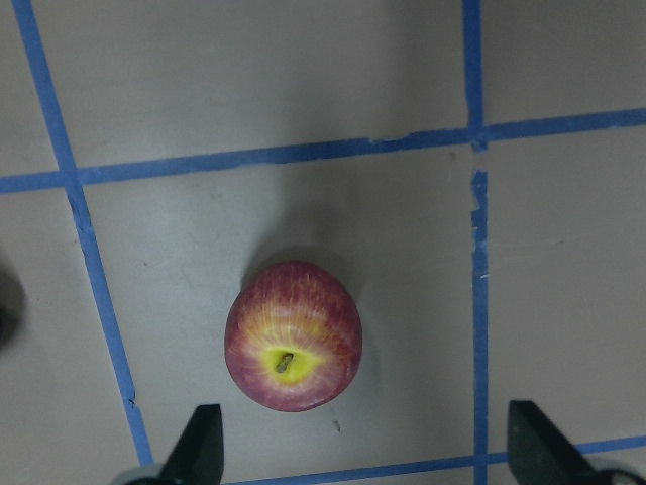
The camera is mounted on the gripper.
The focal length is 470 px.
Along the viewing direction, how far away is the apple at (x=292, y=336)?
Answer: It's roughly 24.5 cm from the lens.
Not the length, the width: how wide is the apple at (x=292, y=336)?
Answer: The apple at (x=292, y=336): about 7.5 cm.
